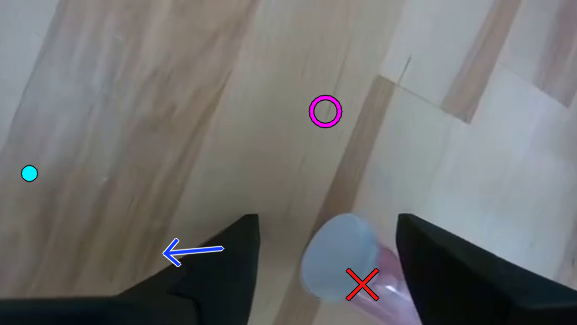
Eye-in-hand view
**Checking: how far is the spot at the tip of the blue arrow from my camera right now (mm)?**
104

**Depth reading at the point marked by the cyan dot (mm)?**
92

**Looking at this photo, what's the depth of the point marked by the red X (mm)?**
118

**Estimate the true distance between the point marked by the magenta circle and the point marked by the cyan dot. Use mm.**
86

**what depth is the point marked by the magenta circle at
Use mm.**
112

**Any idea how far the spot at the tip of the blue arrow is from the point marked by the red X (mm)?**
67

